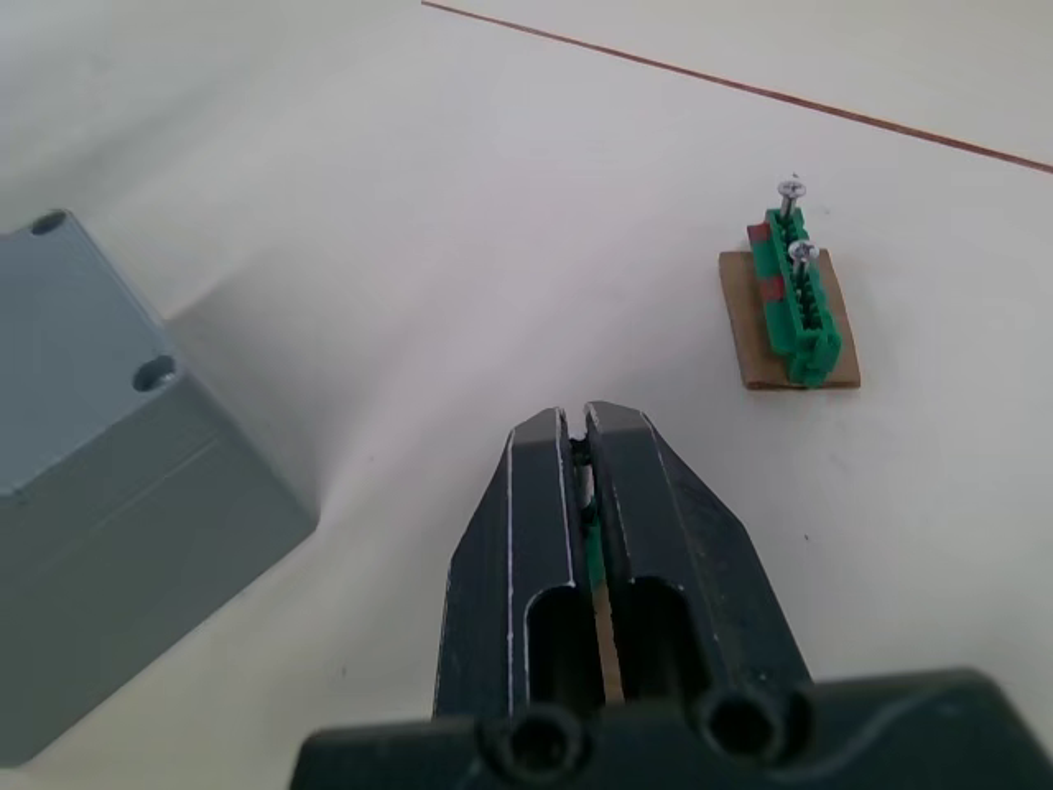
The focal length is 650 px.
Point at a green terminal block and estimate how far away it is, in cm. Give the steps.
Location: (802, 329)
Endpoints: (764, 307), (822, 289)
Size in the image = sqrt((822 - 764)**2 + (307 - 289)**2) = 61 px
Actual size ~ 1.3 cm
Distance from the camera = focal length * actual size / size in the image = 650 * 1.3 / 61 = 13.9 cm
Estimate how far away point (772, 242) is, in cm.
15.3
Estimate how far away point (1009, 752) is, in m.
0.05
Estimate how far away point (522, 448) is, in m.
0.09
